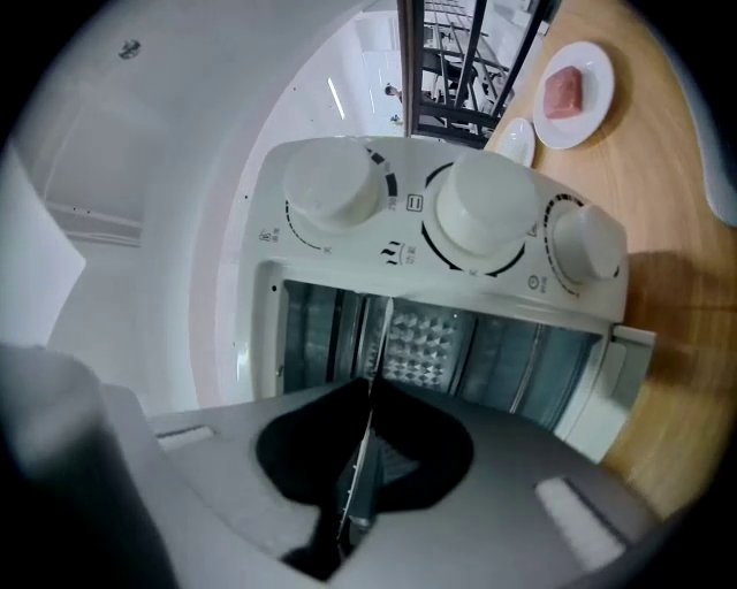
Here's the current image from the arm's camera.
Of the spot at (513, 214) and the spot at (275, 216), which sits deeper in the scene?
Depth comparison of the spot at (513, 214) and the spot at (275, 216): the farther is the spot at (275, 216).
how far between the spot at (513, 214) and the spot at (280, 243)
Going straight from the spot at (513, 214) to the spot at (280, 243) covers 3.9 inches.
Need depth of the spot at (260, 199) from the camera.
Looking through the camera, the spot at (260, 199) is about 3.1 inches away.
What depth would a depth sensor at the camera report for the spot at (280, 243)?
The camera sees the spot at (280, 243) at a depth of 3.1 inches.
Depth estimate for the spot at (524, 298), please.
In camera coordinates, the spot at (524, 298) has a depth of 2.5 inches.
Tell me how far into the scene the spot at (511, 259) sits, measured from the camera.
The camera depth at the spot at (511, 259) is 2.5 inches.
